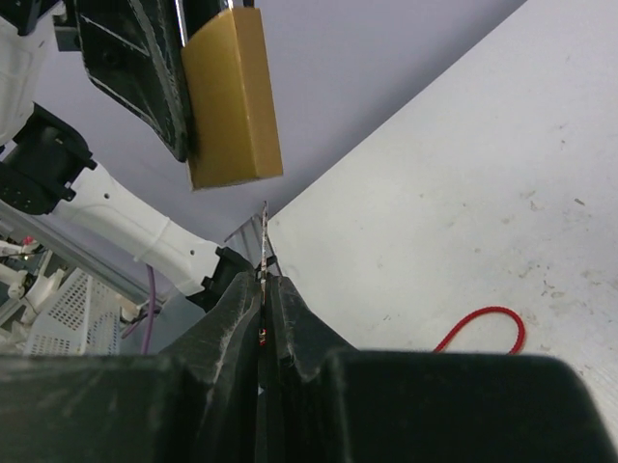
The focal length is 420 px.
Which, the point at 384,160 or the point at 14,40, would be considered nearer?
the point at 14,40

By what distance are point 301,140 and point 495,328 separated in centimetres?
50.1

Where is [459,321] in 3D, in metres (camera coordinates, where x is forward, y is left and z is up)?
(0.458, -0.157, -0.095)

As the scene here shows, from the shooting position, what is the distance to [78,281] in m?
0.958

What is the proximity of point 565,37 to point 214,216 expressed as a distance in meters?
0.646

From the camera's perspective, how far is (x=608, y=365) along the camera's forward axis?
358 millimetres

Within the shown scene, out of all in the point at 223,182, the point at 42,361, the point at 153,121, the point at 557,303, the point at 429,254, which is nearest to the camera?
the point at 42,361

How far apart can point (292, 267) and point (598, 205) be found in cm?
41.3

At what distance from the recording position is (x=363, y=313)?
54.4 cm

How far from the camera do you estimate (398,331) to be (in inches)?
19.53

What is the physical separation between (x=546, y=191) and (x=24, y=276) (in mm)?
1460

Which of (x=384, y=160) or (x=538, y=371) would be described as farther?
(x=384, y=160)

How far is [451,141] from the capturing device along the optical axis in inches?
25.36

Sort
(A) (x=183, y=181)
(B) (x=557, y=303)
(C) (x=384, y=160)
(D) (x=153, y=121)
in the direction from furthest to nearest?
(A) (x=183, y=181)
(C) (x=384, y=160)
(B) (x=557, y=303)
(D) (x=153, y=121)

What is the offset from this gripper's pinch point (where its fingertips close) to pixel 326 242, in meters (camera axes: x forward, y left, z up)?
(0.529, -0.043, 0.000)

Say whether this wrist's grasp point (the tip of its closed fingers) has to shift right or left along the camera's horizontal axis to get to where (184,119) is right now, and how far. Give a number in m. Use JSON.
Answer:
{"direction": "left", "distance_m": 0.023}

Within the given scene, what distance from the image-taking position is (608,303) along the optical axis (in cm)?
38.6

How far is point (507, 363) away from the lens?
0.036m

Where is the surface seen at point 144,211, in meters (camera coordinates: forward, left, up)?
(0.484, 0.196, 0.024)

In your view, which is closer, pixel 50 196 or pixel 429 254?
pixel 50 196

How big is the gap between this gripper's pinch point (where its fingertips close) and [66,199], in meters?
0.369

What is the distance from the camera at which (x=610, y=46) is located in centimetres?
57.0

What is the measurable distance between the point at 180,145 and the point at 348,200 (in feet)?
1.930

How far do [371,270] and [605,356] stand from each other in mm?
274

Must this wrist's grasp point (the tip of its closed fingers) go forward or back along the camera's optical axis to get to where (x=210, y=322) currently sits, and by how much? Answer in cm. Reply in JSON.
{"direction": "back", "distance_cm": 5.1}

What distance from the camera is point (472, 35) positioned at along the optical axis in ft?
2.589

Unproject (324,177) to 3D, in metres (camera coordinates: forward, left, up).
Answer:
(0.802, -0.028, 0.102)
